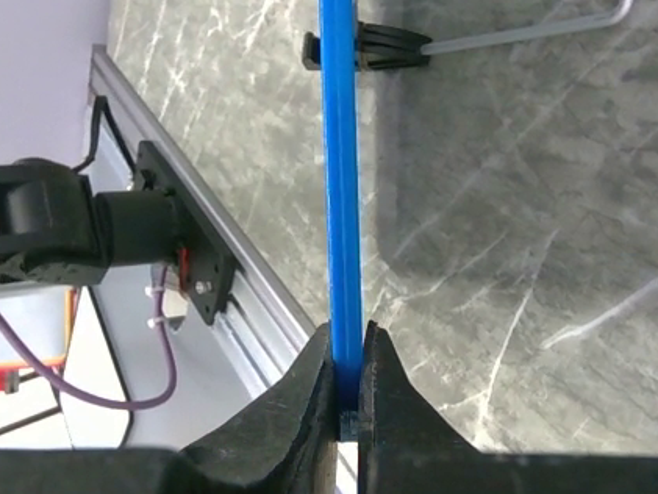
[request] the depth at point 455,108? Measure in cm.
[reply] 27.7 centimetres
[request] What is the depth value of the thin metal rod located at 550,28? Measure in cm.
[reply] 23.3 centimetres
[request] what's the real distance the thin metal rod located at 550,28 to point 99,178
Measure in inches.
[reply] 24.4 inches
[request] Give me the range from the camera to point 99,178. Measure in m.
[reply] 0.741 metres
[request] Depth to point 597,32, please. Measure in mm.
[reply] 216 millimetres
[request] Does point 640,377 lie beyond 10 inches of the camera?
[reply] no
